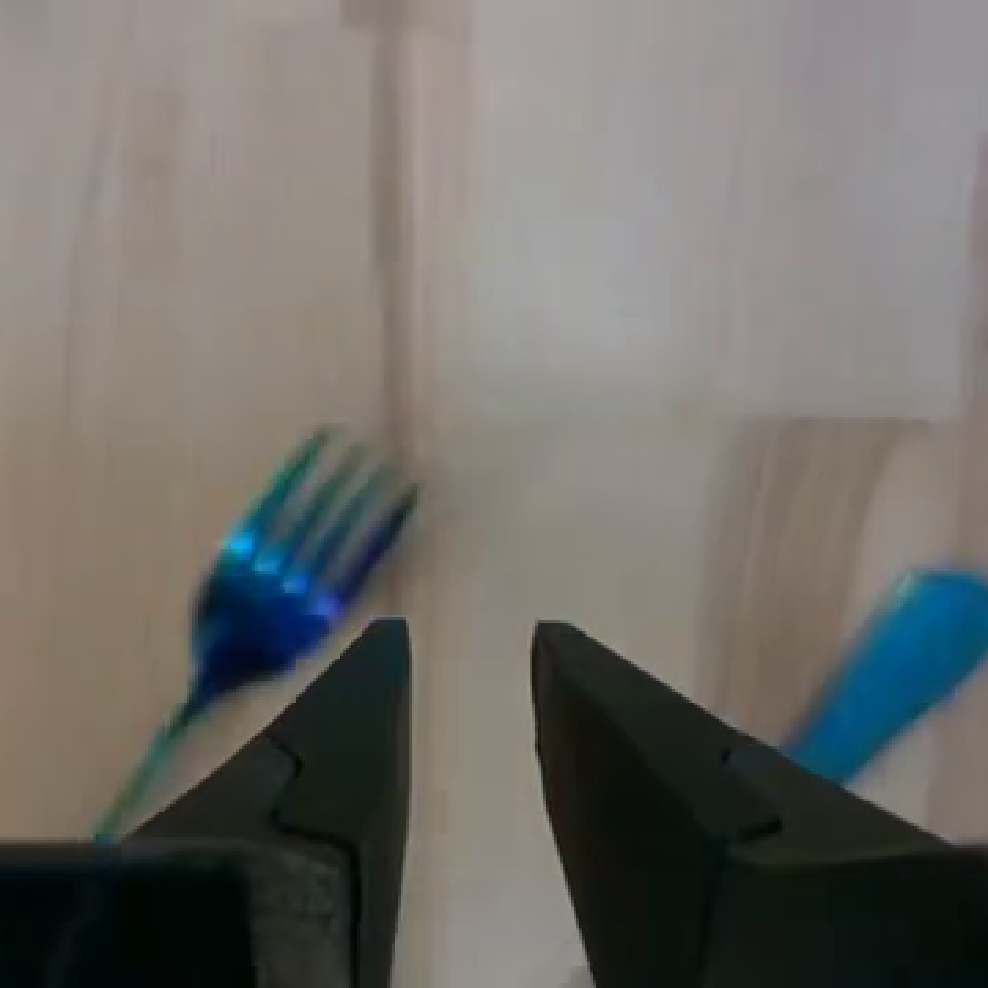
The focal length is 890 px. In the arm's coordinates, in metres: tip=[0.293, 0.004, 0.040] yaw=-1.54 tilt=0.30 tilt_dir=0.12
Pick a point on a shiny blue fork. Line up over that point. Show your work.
Shiny blue fork: at (308, 547)
Where the gripper would land: (458, 595)
Error right in the picture: about -0.026 m
Error up in the picture: about 0.009 m
Picture right, in the arm's axes = (cos(yaw), sin(yaw)) = (cos(-1.54), sin(-1.54)) = (0.031, -1.000)
Picture up, in the arm's axes = (-sin(yaw), cos(yaw)) = (1.000, 0.031)
Move = error right * picture right + error up * picture up = -0.026 * (0.031, -1.000) + 0.009 * (1.000, 0.031) = (0.008, 0.026) m
New position = tip + move = (0.293, 0.004) + (0.008, 0.026) = (0.301, 0.030) m
Distance to move = sqrt(0.008^2 + 0.026^2) = 0.027 m
Lined up before moving (within 0.02 m)? 0.027 >= 0.02, so no
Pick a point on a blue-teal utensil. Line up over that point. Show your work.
Blue-teal utensil: at (937, 629)
Where the gripper would land: (458, 595)
Error right in the picture: about 0.087 m
Error up in the picture: about -0.007 m
Picture right, in the arm's axes = (cos(yaw), sin(yaw)) = (cos(-1.54), sin(-1.54)) = (0.031, -1.000)
Picture up, in the arm's axes = (-sin(yaw), cos(yaw)) = (1.000, 0.031)
Move = error right * picture right + error up * picture up = 0.087 * (0.031, -1.000) + (-0.007) * (1.000, 0.031) = (-0.004, -0.087) m
New position = tip + move = (0.293, 0.004) + (-0.004, -0.087) = (0.289, -0.083) m
Distance to move = sqrt((-0.004)^2 + (-0.087)^2) = 0.087 m
Lined up before moving (within 0.02 m)? 0.087 >= 0.02, so no
